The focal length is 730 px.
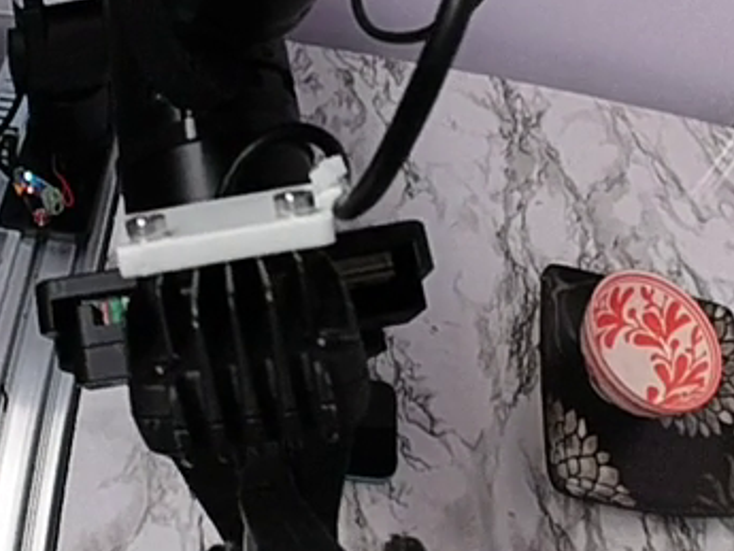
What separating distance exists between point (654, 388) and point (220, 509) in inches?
16.54

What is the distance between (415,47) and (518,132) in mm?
139

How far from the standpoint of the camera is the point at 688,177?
2.367 ft

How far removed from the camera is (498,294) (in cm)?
56.1

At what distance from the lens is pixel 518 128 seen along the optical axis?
2.261ft

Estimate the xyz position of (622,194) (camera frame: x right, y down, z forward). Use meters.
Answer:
(0.245, -0.073, 0.672)

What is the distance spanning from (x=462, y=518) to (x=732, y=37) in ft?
2.133

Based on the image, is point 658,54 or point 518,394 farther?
point 658,54

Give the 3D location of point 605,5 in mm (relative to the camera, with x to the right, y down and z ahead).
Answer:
(261, -284, 726)

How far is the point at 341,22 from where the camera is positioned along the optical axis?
0.695 meters

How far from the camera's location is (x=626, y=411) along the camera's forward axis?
516 millimetres

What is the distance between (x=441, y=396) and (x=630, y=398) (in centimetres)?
12.7

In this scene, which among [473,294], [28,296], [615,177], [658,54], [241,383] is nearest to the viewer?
[241,383]

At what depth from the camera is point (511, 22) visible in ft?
2.422

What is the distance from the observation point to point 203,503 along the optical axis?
0.175 m

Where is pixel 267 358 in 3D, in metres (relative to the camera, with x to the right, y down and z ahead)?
(-0.023, 0.019, 0.167)

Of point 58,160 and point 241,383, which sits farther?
point 58,160

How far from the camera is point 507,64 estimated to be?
78.5 cm

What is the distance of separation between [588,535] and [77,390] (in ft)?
1.132

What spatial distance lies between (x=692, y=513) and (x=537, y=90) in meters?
0.454

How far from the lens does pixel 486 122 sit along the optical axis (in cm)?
68.2

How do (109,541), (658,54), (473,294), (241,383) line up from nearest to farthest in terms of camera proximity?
(241,383)
(109,541)
(473,294)
(658,54)

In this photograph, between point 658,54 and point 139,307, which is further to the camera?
point 658,54
